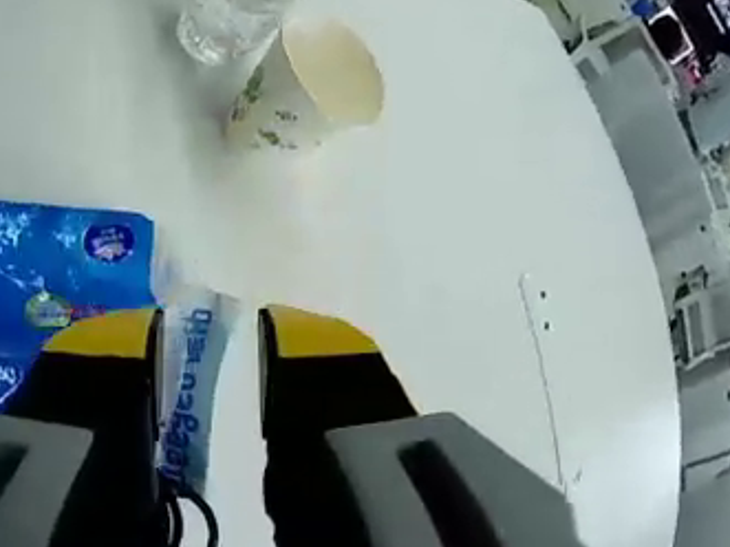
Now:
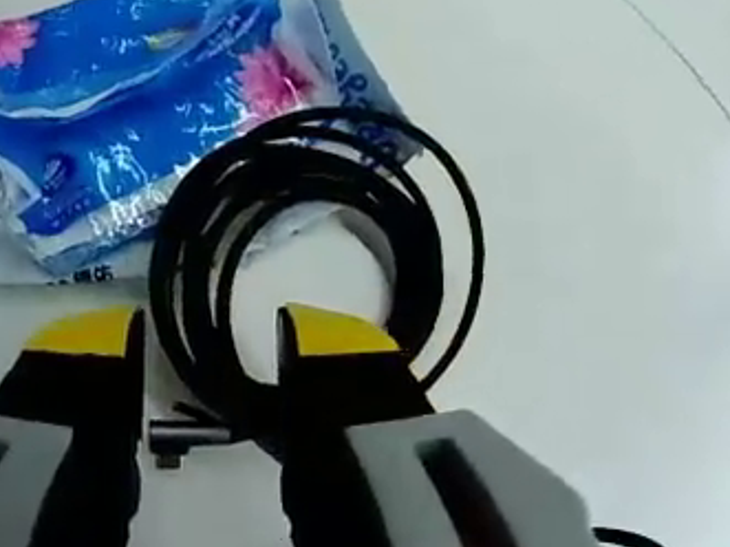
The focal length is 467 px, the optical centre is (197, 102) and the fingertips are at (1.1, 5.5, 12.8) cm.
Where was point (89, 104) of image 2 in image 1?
out of view
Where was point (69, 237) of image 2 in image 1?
out of view
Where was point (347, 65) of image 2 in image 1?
[192, 399]
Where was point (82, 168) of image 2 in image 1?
out of view
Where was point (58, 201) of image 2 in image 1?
out of view
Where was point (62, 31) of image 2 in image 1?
out of view
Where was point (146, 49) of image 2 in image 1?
[23, 313]
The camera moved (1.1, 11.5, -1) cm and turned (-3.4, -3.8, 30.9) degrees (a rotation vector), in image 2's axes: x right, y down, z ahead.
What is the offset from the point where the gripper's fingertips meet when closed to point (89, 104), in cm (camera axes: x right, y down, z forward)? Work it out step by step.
In image 1: out of view, so can't triangulate
Estimated depth ≈ 15.3 cm
Right of the camera = (x - centre x) * depth / focal length = (89 - 197) * 15.3 / 467 = -3.5 cm
Down from the camera = (y - centre y) * depth / focal length = (104 - 102) * 15.3 / 467 = 0.1 cm
From the fingertips = (right, down, depth) - fingertips = (-3.5, 0.1, 15.3) - (1.1, 5.5, 12.8) = (-4.6, -5.4, 2.5) cm
If I closed now, would that point be between the fingertips? no
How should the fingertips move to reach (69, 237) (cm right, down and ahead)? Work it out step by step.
In image 1: out of view, so can't triangulate
Estimated depth ≈ 14.2 cm
Right of the camera ≈ -4.1 cm
Down from the camera ≈ 4.4 cm
From the fingertips = (right, down, depth) - fingertips = (-4.1, 4.4, 14.2) - (1.1, 5.5, 12.8) = (-5.2, -1.1, 1.4) cm
If I closed now, would that point be between the fingertips? no
